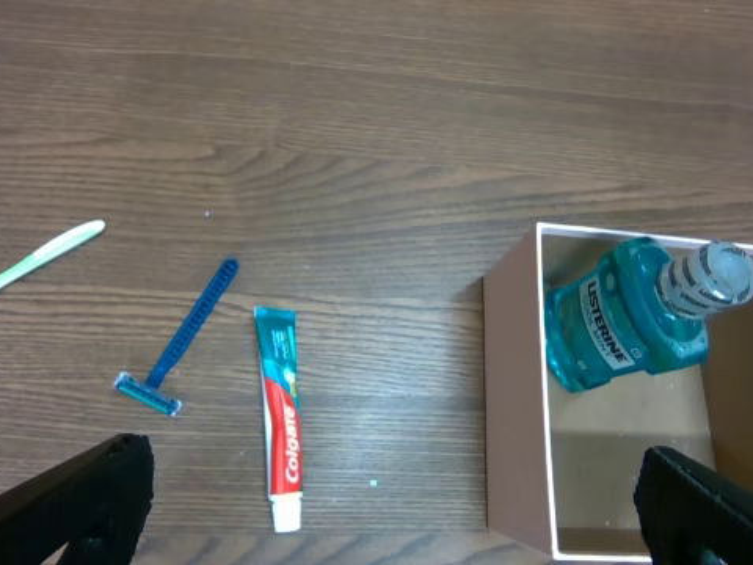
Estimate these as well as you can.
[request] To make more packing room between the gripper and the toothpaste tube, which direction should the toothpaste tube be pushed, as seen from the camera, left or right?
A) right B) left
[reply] B)
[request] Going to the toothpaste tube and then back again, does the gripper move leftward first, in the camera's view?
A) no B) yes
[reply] B)
